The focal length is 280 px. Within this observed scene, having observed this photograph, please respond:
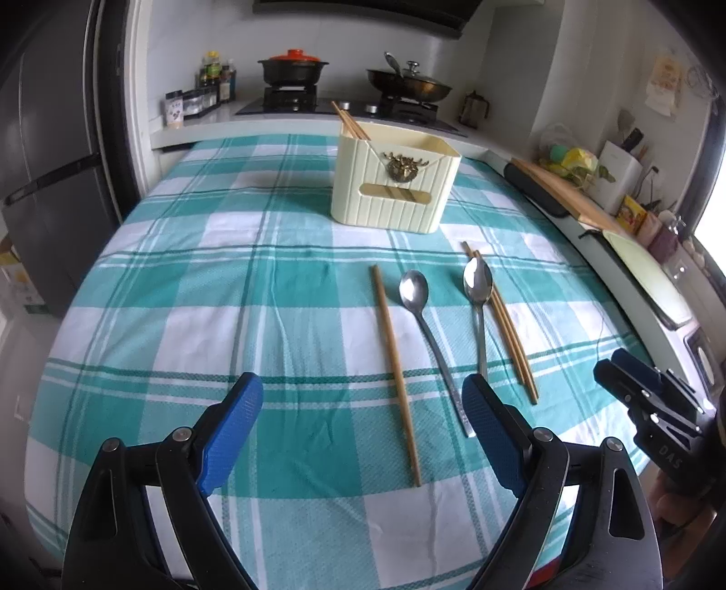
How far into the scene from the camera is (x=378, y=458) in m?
0.183

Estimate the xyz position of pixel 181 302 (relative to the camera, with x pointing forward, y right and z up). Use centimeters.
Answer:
(24.9, -18.6, -0.2)

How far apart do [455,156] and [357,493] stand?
1.219ft

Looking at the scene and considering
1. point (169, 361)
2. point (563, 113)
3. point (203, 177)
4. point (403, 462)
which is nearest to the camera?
point (403, 462)

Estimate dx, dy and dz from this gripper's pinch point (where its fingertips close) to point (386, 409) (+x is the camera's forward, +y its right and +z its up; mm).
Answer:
(82, 21, -52)

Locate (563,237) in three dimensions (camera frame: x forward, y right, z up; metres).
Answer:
(0.515, 0.472, 0.148)

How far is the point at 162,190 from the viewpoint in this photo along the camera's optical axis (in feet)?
1.331

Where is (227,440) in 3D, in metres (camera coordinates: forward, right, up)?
(0.078, -0.045, -0.047)

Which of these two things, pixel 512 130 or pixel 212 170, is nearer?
pixel 212 170

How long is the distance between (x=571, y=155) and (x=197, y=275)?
107.1 cm

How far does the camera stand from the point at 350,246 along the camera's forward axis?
351mm

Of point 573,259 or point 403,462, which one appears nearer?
point 403,462

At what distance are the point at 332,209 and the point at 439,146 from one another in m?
0.201

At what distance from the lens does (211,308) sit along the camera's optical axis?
252 millimetres

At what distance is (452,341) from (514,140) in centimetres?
104.4

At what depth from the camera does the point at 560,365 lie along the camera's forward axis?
26.5 centimetres

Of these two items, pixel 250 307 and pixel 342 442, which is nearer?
pixel 342 442

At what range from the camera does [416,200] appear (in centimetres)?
35.8

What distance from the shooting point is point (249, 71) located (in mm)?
839

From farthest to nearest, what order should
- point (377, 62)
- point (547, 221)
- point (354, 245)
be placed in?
1. point (377, 62)
2. point (547, 221)
3. point (354, 245)

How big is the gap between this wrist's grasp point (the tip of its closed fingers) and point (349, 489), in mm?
102

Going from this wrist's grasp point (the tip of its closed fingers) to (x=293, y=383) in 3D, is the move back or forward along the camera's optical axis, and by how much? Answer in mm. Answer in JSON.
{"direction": "forward", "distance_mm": 86}

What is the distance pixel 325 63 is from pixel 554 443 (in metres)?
1.112

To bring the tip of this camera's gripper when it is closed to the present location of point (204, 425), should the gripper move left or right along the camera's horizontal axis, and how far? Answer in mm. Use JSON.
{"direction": "left", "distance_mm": 51}

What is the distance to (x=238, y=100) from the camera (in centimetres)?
88.6

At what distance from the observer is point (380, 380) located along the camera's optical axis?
23.0 cm

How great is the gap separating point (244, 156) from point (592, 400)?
76.3 cm
